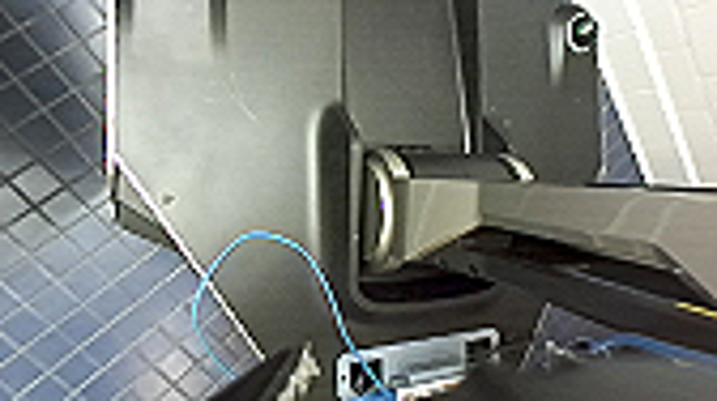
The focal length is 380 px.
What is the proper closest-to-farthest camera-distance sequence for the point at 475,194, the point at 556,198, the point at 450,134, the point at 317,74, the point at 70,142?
the point at 556,198, the point at 475,194, the point at 317,74, the point at 450,134, the point at 70,142

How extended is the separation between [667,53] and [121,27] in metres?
0.991

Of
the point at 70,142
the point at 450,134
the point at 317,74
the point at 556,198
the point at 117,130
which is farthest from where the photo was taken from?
the point at 70,142

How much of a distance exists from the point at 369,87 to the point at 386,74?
0.032 m

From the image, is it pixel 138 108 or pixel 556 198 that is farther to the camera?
pixel 138 108

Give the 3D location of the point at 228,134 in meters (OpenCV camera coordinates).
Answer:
(-0.125, -0.076, 0.382)

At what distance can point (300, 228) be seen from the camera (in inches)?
15.85

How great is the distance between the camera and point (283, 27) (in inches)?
15.97

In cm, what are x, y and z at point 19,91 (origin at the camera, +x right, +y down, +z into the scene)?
(-51.8, -18.5, 58.9)

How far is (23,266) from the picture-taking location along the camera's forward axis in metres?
0.605

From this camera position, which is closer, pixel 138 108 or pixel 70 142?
pixel 138 108

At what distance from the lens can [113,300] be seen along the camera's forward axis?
65.4 cm

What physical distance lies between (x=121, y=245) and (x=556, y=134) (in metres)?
0.718

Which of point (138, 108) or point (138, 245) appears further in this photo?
point (138, 245)

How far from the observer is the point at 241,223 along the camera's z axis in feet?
1.251

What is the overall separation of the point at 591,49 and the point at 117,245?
0.820m

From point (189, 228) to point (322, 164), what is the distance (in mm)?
147

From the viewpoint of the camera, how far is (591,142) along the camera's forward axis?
1.874 ft

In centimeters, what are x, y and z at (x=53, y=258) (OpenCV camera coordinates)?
(-48.8, 7.7, 61.8)

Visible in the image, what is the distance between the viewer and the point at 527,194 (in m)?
0.237

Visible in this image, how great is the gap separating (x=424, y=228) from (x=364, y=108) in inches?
8.36

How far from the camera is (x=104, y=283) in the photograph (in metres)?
0.647

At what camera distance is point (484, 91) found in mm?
503
